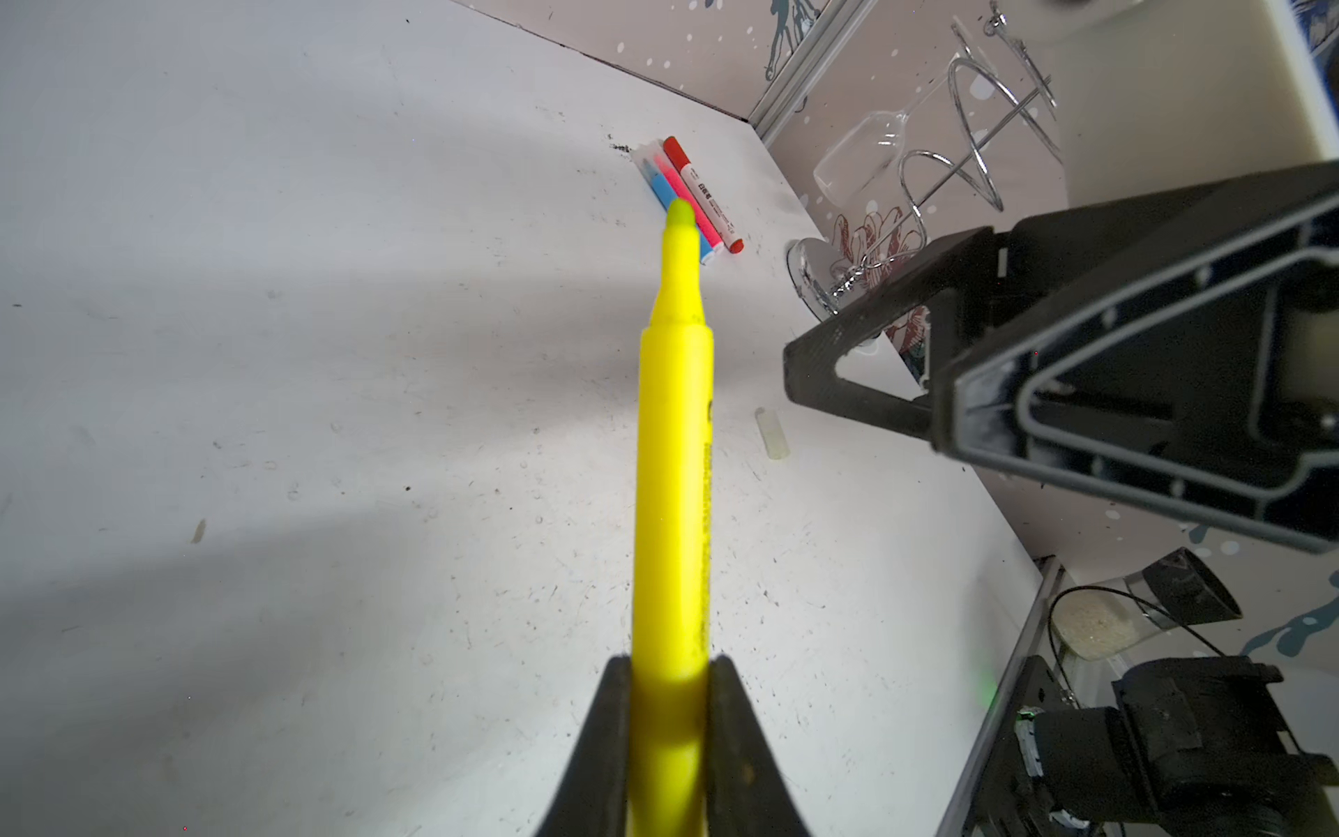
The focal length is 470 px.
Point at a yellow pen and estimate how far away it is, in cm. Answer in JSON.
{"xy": [671, 562], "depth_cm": 8.5}
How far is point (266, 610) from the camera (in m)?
0.168
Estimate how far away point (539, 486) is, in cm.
25.0
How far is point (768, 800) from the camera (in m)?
0.061
